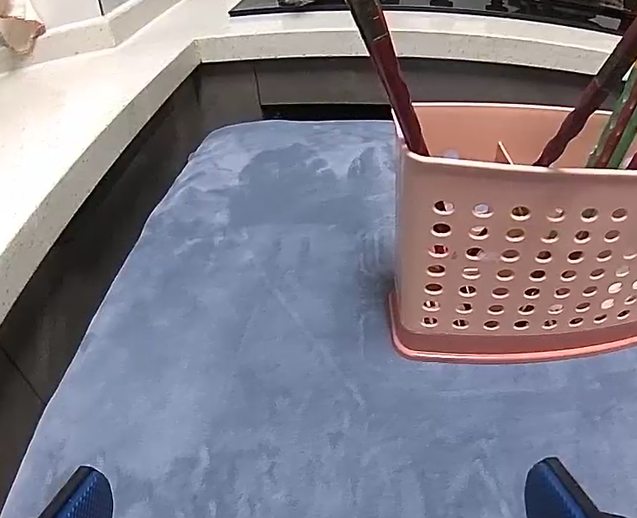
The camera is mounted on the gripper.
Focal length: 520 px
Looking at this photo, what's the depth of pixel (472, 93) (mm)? ~694 mm
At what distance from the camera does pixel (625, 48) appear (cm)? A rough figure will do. ~15 cm
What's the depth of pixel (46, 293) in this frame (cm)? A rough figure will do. ~42 cm
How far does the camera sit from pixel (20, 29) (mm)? ~654 mm
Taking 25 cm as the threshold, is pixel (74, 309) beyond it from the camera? yes
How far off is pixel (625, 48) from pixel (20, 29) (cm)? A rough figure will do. ~81 cm
